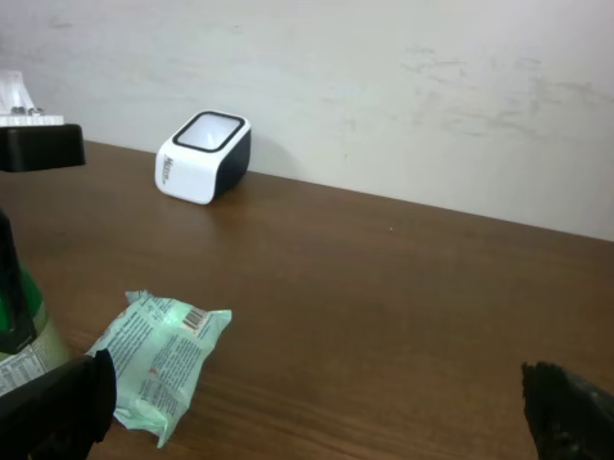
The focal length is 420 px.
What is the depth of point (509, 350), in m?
0.362
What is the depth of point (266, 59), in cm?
57.3
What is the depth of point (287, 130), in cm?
61.3
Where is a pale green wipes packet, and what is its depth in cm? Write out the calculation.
Position in the image: (158, 338)
Endpoints: (109, 327), (196, 380)
Size in pixels = √((196 - 109)² + (380 - 327)²) = 102 px
True size ≈ 6.6 cm
Depth = focal length × true size / size in pixels = 420 × 6.6 / 102 = 27.2 cm
